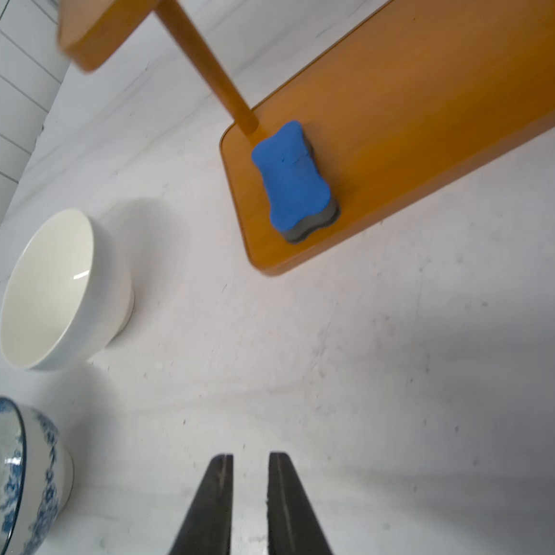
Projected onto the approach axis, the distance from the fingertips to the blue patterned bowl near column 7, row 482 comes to 10.8 cm.
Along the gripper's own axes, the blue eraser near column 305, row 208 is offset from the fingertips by 3.0 cm right, 4.3 cm up and 12.1 cm forward.
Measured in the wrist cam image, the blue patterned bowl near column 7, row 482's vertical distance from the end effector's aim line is 16.8 cm down.
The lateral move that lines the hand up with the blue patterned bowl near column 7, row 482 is 20.3 cm left.
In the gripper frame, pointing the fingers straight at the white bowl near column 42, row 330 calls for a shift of 18.4 cm left and 7.0 cm down.
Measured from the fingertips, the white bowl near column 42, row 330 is 26.2 cm away.
